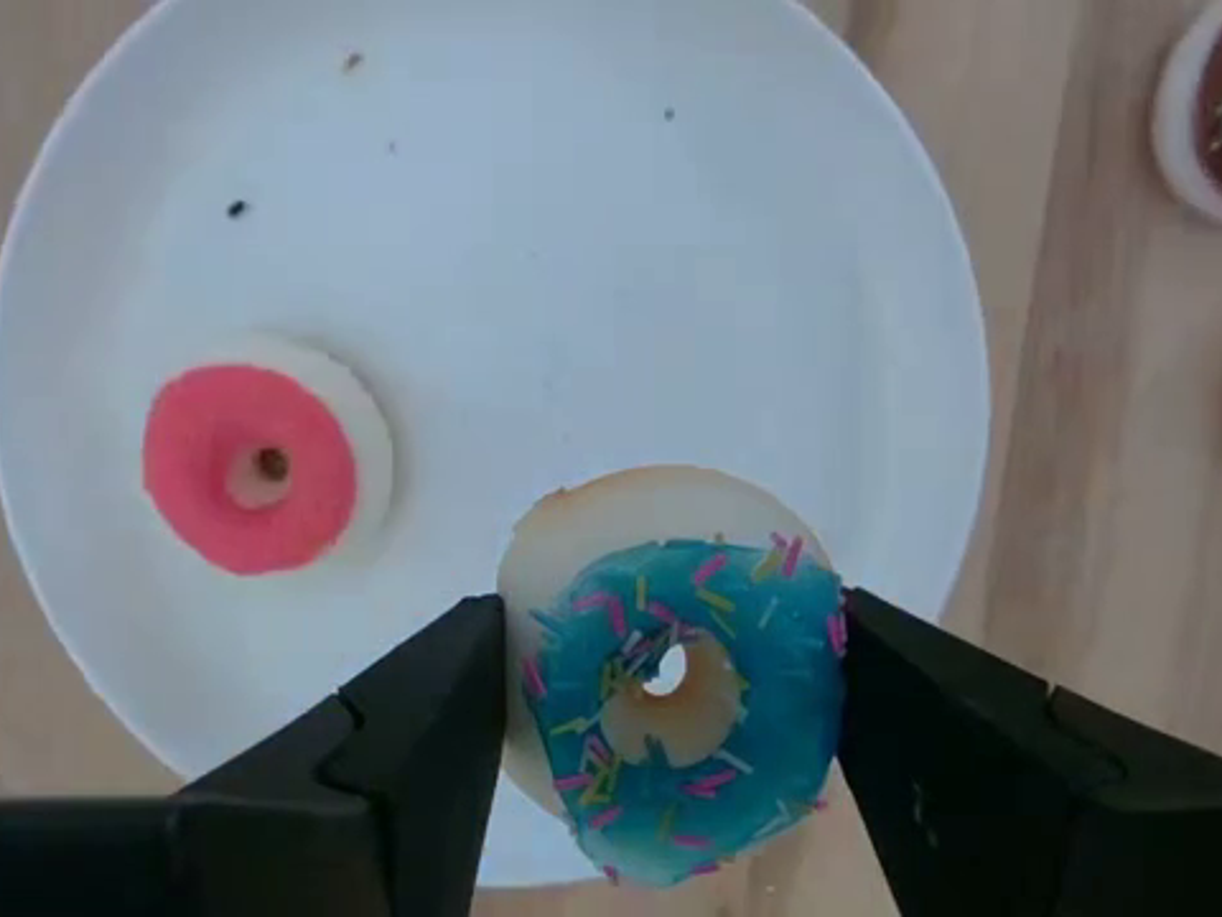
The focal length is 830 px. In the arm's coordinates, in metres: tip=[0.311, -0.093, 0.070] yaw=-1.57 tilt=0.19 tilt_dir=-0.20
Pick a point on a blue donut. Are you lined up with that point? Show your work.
Blue donut: at (665, 818)
Spot straight below the gripper: (655, 610)
Gap right in the picture ≈ -0.001 m
Gap up in the picture ≈ -0.021 m
Picture right, in the arm's axes = (cos(yaw), sin(yaw)) = (cos(-1.57), sin(-1.57)) = (0.001, -1.000)
Picture up, in the arm's axes = (-sin(yaw), cos(yaw)) = (1.000, 0.001)
Move = gap right × picture right + gap up × picture up = -0.001 × (0.001, -1.000) + (-0.021) × (1.000, 0.001) = (-0.021, 0.001) m
Goal = tip + move = (0.311, -0.093) + (-0.021, 0.001) = (0.290, -0.092) m
Distance to move = √((-0.021)² + 0.001²) = 0.021 m
Lined up (within 0.02 m)? 0.021 ≥ 0.02, so no
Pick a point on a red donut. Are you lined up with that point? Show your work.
Red donut: at (248, 447)
Spot straight below the gripper: (655, 610)
Gap right in the picture ≈ -0.073 m
Gap up in the picture ≈ 0.014 m
Picture right, in the arm's axes = (cos(yaw), sin(yaw)) = (cos(-1.57), sin(-1.57)) = (0.001, -1.000)
Picture up, in the arm's axes = (-sin(yaw), cos(yaw)) = (1.000, 0.001)
Move = gap right × picture right + gap up × picture up = -0.073 × (0.001, -1.000) + 0.014 × (1.000, 0.001) = (0.014, 0.073) m
Goal = tip + move = (0.311, -0.093) + (0.014, 0.073) = (0.325, -0.020) m
Distance to move = √(0.014² + 0.073²) = 0.074 m
Lined up (within 0.02 m)? 0.074 ≥ 0.02, so no
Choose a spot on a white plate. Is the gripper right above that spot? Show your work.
White plate: at (599, 220)
Spot straight below the gripper: (655, 610)
Gap right in the picture ≈ -0.004 m
Gap up in the picture ≈ 0.059 m
Picture right, in the arm's axes = (cos(yaw), sin(yaw)) = (cos(-1.57), sin(-1.57)) = (0.001, -1.000)
Picture up, in the arm's axes = (-sin(yaw), cos(yaw)) = (1.000, 0.001)
Move = gap right × picture right + gap up × picture up = -0.004 × (0.001, -1.000) + 0.059 × (1.000, 0.001) = (0.059, 0.004) m
Goal = tip + move = (0.311, -0.093) + (0.059, 0.004) = (0.370, -0.089) m
Distance to move = √(0.059² + 0.004²) = 0.059 m
Lined up (within 0.02 m)? 0.059 ≥ 0.02, so no
